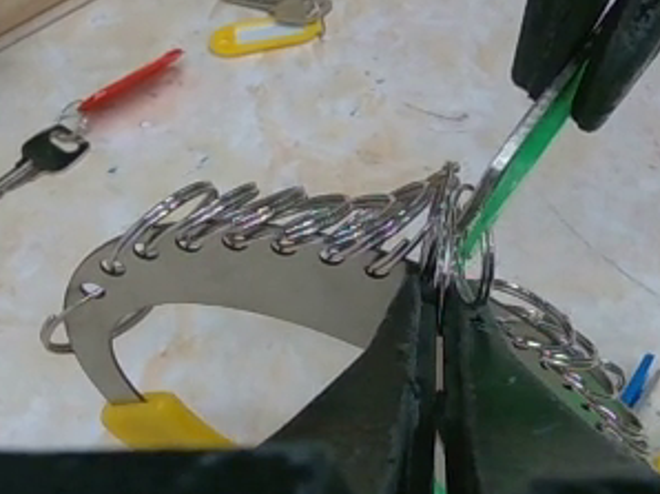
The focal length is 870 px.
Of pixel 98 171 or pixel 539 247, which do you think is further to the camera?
pixel 98 171

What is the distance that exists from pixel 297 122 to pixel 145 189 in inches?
2.47

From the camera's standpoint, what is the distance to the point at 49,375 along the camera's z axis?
0.281 m

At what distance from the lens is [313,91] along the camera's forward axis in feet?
1.153

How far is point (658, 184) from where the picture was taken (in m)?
0.294

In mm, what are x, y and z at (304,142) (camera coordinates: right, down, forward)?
(-9, -40, 332)

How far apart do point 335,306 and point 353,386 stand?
0.179 ft

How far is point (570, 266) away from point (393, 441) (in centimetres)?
20.9

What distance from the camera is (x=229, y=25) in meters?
0.387

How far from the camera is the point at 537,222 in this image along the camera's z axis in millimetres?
292

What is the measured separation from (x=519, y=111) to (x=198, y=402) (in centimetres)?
16.1

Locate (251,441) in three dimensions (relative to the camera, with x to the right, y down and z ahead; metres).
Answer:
(-0.022, 0.055, 0.255)

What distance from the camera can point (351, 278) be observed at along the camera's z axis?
0.151m

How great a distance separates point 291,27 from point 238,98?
0.049 metres

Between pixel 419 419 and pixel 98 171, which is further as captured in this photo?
pixel 98 171

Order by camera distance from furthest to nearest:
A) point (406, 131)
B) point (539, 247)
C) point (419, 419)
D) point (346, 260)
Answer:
point (406, 131) > point (539, 247) > point (346, 260) > point (419, 419)

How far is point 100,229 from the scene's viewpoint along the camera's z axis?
318 mm

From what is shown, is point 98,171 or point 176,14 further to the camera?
point 176,14

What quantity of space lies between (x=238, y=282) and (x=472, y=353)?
0.063 metres

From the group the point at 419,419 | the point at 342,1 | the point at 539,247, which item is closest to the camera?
the point at 419,419

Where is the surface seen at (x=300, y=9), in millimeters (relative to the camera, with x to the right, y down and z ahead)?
(-13, -105, 383)

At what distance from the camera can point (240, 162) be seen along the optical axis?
33.1 centimetres

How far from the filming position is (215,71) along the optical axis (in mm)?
368
